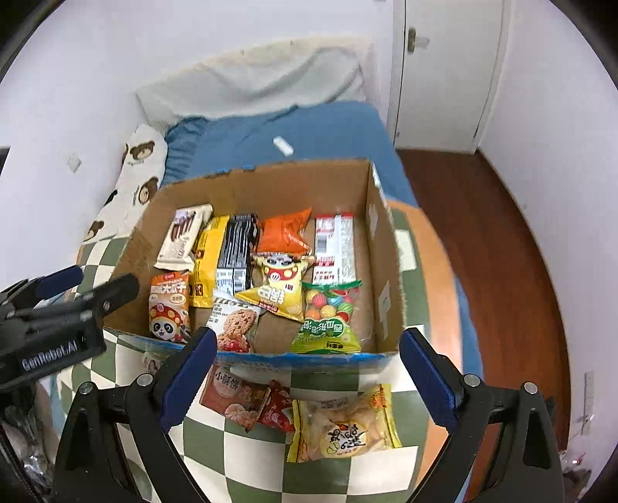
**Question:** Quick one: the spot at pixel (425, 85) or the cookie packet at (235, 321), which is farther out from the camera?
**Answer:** The spot at pixel (425, 85)

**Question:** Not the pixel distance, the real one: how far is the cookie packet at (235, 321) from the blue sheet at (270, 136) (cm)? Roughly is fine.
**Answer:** 112 cm

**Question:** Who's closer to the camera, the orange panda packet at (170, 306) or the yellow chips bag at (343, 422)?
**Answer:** The yellow chips bag

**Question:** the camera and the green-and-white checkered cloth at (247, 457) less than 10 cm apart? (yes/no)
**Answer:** No

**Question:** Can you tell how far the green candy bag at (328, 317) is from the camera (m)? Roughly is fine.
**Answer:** 0.25 m

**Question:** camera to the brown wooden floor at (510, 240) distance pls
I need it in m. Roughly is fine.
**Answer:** 1.20 m

